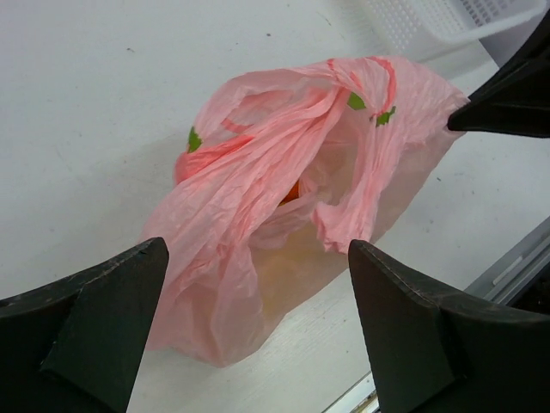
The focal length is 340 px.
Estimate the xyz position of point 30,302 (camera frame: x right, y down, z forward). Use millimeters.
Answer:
(-58, 22, 81)

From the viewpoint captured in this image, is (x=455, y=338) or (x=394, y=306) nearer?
(x=455, y=338)

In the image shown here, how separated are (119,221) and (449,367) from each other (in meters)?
0.397

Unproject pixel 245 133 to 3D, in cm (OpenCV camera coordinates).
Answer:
(-1.5, -5.0, 22.2)

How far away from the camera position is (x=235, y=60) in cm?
49.6

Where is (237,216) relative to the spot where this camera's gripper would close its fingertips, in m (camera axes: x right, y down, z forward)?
(-0.014, -0.013, 0.064)

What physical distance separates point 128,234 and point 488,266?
20.38 inches

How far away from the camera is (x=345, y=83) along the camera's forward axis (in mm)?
238

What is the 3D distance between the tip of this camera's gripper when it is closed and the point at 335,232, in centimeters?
8.9

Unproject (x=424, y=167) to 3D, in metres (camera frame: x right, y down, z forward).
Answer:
(0.143, -0.039, 0.310)

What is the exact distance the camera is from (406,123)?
26.4 cm

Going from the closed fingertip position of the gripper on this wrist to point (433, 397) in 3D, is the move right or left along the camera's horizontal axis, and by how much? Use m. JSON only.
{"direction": "right", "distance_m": 0.043}

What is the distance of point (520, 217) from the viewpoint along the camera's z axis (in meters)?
0.548

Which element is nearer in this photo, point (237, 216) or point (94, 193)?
point (237, 216)

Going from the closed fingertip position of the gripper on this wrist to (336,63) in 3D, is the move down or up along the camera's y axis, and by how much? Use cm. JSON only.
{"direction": "up", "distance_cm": 12.2}

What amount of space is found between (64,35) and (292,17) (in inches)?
13.16

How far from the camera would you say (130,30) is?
0.468 m

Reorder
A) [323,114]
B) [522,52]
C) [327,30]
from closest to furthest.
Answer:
1. [323,114]
2. [522,52]
3. [327,30]

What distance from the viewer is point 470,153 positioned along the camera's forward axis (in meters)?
0.557

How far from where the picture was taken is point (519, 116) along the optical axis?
10.63 inches

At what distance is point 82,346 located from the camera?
87 mm

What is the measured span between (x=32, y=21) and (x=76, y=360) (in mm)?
522

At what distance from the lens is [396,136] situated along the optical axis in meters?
0.256

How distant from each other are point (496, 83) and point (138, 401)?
18.00 inches

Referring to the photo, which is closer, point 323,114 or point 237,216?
point 237,216

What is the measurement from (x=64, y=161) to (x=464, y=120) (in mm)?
431

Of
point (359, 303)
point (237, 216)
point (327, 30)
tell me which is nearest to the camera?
point (359, 303)
